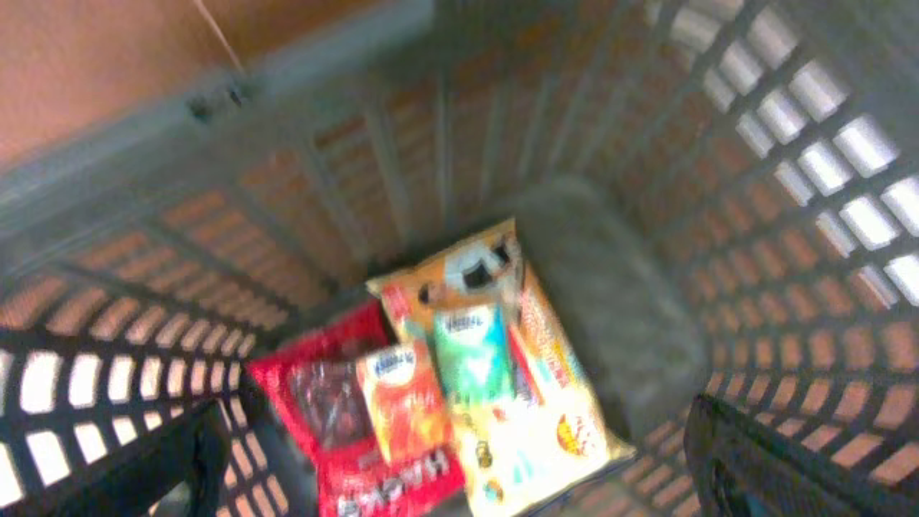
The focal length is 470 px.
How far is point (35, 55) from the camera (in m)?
0.34
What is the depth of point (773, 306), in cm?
27.2
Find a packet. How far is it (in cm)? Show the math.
Location: (397, 375)
Opposite edges: (387, 348), (421, 453)
Apparent size = √((421 - 387)² + (453 - 348)²) = 110 px
True size ≈ 8.3 cm
Depth = focal length · true size / apparent size = 470 · 8.3 / 110 = 35.5 cm
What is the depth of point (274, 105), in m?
0.18
